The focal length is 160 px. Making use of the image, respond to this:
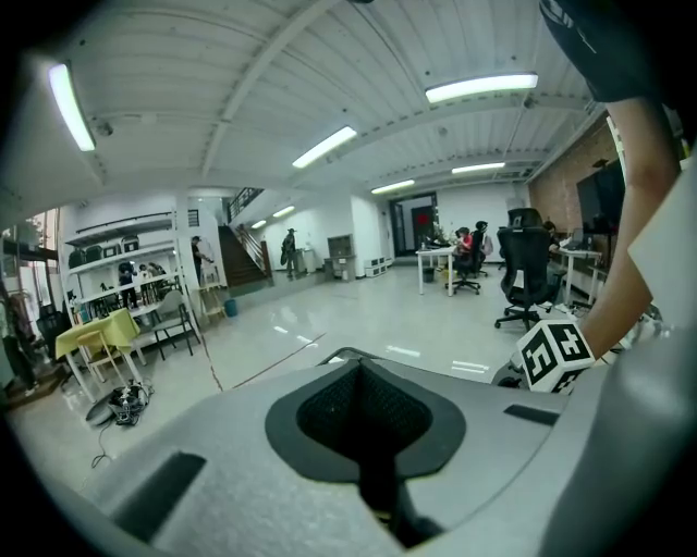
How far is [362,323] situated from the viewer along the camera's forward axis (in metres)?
1.988

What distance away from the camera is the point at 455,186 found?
14.282ft

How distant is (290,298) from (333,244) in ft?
6.538

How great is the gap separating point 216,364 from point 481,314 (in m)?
3.025

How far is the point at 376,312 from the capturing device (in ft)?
7.458

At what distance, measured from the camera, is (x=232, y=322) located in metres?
2.317

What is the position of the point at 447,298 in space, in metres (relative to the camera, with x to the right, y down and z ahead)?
(1.439, 0.317, 2.381)

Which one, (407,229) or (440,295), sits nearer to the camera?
(440,295)

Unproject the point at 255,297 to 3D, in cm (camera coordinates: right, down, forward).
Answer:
(-205.2, 39.6, 309.0)

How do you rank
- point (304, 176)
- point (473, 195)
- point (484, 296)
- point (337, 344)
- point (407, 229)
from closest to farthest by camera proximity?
point (337, 344) < point (484, 296) < point (304, 176) < point (473, 195) < point (407, 229)

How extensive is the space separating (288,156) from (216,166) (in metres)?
1.354

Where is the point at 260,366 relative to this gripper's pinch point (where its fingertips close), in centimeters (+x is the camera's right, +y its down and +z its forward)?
(-88.4, 76.5, 119.8)

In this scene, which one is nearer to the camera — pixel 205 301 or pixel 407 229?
pixel 205 301

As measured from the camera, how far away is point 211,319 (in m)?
2.463

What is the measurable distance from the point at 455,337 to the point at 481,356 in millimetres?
342

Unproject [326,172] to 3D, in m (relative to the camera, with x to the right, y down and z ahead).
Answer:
(-0.667, -2.460, 3.406)

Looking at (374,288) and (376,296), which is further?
(374,288)

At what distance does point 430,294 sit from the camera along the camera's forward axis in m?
2.698

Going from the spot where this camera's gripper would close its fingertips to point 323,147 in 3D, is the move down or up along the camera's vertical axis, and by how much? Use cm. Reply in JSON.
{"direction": "up", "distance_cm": 185.8}

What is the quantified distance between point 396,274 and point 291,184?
358.6 centimetres

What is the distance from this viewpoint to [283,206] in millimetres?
4842

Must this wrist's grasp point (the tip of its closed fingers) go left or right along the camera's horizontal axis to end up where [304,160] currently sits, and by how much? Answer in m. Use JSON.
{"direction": "left", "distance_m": 0.780}

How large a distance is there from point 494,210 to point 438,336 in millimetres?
4873

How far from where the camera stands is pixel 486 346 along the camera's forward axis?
1.175 meters

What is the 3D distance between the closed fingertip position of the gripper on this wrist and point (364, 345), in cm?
156.5

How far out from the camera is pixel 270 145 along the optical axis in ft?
6.744

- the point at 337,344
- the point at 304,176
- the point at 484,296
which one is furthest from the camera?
the point at 304,176
